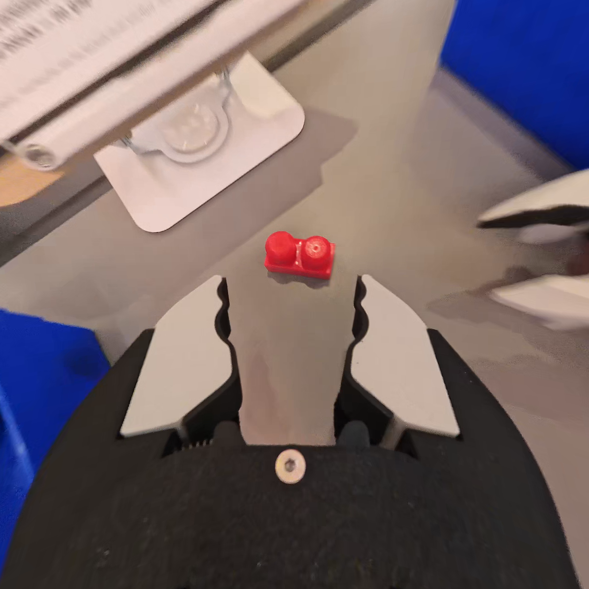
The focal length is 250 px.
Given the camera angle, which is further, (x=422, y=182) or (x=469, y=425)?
(x=422, y=182)

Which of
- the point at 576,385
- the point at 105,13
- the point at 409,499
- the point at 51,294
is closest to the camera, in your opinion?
the point at 409,499

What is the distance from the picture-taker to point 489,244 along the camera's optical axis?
23.4cm

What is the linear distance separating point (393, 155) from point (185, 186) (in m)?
0.229

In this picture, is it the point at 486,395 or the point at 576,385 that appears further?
the point at 576,385

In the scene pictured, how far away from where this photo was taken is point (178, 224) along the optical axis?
0.274m

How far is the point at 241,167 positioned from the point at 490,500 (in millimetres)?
305

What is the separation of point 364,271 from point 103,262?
283 mm

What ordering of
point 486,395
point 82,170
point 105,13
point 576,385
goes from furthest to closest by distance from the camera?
1. point 82,170
2. point 576,385
3. point 105,13
4. point 486,395

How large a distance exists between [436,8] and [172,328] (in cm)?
45.5

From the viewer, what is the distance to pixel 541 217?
0.134m

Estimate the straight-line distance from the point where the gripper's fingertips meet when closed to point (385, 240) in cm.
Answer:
14.4

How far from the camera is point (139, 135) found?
29.5 centimetres

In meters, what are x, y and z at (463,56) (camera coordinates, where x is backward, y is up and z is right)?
(-0.250, 0.241, 0.171)

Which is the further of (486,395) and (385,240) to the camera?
(385,240)

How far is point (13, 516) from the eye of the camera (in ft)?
0.744

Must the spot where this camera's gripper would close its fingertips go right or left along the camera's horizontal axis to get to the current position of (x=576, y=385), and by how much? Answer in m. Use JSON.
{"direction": "right", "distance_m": 0.234}

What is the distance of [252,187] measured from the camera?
0.273 meters

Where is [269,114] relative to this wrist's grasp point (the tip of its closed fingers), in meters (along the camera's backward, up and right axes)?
(-0.141, 0.197, -0.027)

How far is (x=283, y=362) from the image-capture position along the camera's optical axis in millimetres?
233

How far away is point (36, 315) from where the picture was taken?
0.269 meters

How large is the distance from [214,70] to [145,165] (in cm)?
17.6

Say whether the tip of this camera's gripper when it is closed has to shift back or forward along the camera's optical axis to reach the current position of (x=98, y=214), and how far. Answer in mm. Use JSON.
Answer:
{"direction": "forward", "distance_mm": 144}

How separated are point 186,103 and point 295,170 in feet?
0.532

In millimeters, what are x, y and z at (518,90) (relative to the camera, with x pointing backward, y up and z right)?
(-231, 191, 209)

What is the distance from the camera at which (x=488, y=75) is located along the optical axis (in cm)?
24.4

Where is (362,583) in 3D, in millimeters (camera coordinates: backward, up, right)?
(-36, -42, 10)
